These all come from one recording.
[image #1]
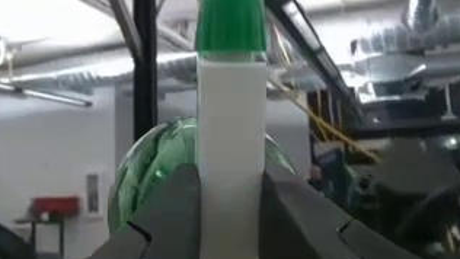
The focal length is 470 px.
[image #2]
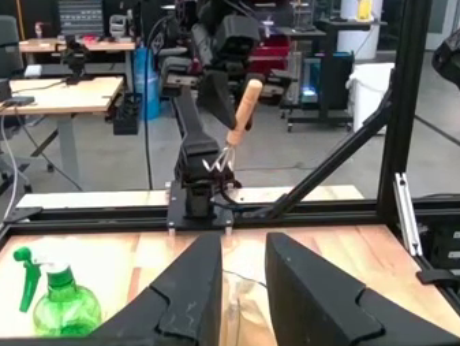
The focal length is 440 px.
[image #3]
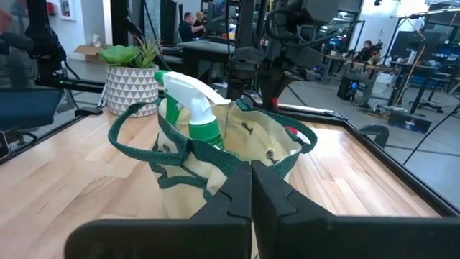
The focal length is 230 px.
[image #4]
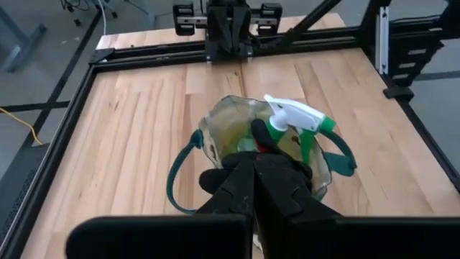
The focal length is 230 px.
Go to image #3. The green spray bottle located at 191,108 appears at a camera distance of 22.7 centimeters.
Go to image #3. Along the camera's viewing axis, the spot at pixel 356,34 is 512.4 centimeters out.
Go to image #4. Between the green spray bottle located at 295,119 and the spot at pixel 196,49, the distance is 46.6 centimeters.
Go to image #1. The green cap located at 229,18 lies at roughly 9.5 centimeters from the camera.
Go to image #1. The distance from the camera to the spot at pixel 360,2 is 473.1 centimeters.
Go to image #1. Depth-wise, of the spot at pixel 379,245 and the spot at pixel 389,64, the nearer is the spot at pixel 379,245.
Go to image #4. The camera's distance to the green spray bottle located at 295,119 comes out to 27.7 centimeters.
